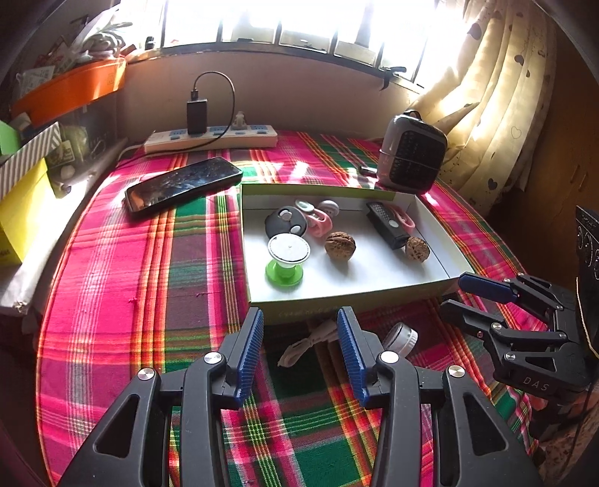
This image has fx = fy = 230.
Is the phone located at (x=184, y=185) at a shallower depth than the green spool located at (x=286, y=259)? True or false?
False
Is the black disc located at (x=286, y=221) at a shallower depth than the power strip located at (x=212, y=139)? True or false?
True
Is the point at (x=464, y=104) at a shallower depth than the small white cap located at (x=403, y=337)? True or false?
False
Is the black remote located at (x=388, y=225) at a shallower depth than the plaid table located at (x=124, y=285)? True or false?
False
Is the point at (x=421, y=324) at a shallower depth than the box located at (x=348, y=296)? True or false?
False
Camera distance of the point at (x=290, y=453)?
10.8 centimeters
